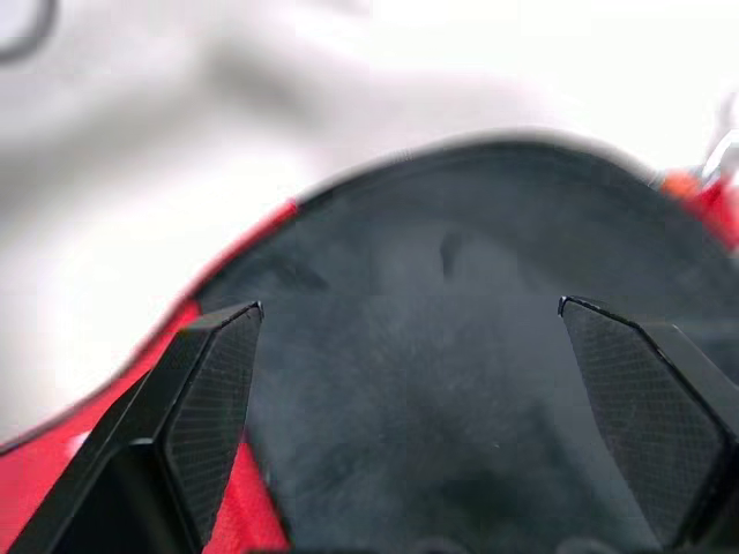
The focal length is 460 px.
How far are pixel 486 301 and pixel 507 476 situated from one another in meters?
0.055

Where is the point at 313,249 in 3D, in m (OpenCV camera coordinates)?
(-0.019, -0.010, 0.174)

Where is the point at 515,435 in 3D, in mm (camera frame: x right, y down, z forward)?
(44, 47, 133)

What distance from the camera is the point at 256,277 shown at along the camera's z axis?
17.1cm

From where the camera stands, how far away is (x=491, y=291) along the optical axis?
0.517 ft

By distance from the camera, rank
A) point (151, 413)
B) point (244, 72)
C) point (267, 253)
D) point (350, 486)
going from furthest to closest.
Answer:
point (244, 72) > point (267, 253) > point (350, 486) > point (151, 413)

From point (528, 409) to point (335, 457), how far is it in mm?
60

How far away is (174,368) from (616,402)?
77mm

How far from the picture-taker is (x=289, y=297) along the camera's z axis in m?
0.165

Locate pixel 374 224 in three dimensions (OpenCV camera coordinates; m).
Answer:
(0.004, -0.020, 0.177)

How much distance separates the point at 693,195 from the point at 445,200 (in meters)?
0.089

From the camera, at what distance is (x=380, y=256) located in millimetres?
169

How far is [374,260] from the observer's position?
169mm

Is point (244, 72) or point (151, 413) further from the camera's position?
point (244, 72)

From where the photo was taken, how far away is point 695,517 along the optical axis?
6.2 cm

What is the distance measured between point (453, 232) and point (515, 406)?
6.6cm

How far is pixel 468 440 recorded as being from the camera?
134mm

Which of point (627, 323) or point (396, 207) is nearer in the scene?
point (627, 323)

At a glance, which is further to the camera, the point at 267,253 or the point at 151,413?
the point at 267,253

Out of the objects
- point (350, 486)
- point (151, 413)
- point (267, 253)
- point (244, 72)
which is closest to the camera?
point (151, 413)

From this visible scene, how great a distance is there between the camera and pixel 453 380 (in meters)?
0.144

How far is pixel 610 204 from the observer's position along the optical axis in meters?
0.165

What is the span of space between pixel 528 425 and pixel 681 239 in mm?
85
